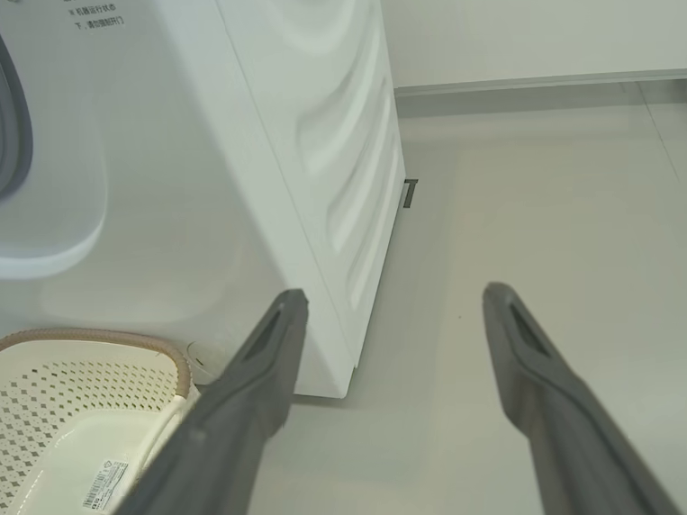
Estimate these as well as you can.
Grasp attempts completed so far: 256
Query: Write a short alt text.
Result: Gripper fingers above a pale floor next to a white appliance and a perforated basket.
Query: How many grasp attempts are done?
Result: 256 grasp attempts
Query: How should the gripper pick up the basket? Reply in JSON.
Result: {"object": "cream plastic basket", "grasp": "pinch the rim with one finger inside and one outside", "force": "gentle but firm", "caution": "lift slowly and keep it level"}
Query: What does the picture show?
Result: A gripper's two grey fingers reach over a pale, smooth floor beside a white front-loading machine, with a cream plastic basket at the lower left.
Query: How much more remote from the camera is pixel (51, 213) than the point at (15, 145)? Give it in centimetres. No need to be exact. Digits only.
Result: 5
